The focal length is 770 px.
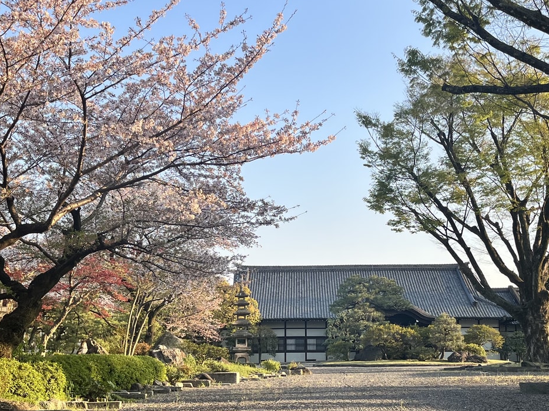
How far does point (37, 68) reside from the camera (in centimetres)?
1132

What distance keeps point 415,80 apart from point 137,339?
35.7 ft

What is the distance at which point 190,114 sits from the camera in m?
12.4

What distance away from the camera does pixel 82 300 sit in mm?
17514

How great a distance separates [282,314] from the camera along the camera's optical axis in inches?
1871

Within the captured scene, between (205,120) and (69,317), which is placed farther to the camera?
(69,317)

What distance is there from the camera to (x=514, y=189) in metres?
24.3

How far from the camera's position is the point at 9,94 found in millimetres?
10965

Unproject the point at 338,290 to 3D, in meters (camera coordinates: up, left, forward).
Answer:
(-5.21, -3.88, 46.69)

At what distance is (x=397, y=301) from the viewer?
4372cm

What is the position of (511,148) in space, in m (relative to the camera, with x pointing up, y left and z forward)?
(1.78, -7.40, 23.98)

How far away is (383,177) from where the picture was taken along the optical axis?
2471cm

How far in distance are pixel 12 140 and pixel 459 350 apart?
29124mm

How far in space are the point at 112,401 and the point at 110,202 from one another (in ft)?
13.9

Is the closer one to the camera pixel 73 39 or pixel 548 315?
pixel 73 39

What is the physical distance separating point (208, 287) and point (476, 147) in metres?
9.42

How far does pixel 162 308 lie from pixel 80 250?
12.5 metres

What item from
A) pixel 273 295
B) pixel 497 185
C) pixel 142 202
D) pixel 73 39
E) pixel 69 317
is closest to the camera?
pixel 73 39

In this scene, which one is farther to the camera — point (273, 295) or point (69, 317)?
point (273, 295)

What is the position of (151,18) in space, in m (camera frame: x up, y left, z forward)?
(2.94, 1.92, 12.33)

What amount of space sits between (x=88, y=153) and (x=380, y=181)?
13619 millimetres

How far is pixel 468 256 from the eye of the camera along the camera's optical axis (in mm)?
25071

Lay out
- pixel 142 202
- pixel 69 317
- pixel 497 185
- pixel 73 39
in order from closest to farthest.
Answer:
1. pixel 73 39
2. pixel 142 202
3. pixel 69 317
4. pixel 497 185
